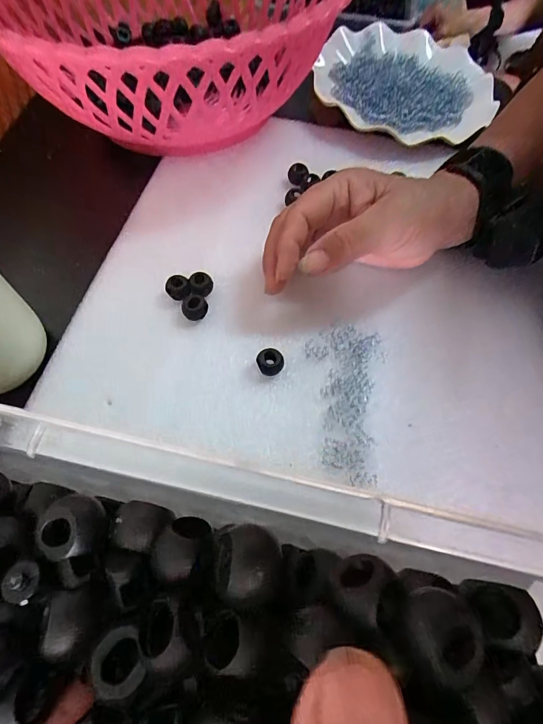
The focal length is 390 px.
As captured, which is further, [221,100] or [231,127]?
[231,127]

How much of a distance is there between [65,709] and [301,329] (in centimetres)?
22.4

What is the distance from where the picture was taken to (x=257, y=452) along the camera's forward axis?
9.33 inches

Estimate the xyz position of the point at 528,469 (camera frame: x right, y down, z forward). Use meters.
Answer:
(0.143, 0.060, 0.215)

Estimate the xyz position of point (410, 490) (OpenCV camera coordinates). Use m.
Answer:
(0.079, 0.073, 0.221)

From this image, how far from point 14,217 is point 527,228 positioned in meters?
0.525

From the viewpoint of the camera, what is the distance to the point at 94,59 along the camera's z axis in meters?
0.241

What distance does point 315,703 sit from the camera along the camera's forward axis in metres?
0.072

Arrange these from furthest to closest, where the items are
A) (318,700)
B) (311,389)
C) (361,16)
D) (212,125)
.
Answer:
(361,16) > (212,125) > (311,389) > (318,700)

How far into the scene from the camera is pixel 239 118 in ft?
1.048

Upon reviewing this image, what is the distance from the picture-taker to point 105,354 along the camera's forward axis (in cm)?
26.3

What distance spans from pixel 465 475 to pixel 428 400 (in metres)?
0.048

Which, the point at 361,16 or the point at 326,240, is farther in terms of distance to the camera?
the point at 361,16

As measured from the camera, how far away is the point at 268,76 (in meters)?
0.278

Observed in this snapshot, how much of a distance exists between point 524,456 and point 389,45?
1.398ft

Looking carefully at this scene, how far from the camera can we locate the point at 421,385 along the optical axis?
249 millimetres

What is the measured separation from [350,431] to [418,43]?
1.430ft

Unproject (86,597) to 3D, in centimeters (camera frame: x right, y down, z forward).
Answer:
(-4.8, 6.1, 10.1)

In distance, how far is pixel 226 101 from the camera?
28.4 centimetres

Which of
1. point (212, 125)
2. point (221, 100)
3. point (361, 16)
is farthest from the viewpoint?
point (361, 16)

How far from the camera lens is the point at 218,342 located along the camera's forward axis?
27.3 centimetres

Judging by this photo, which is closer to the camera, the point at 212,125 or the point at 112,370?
the point at 112,370

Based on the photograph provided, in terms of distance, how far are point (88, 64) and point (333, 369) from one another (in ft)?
0.815
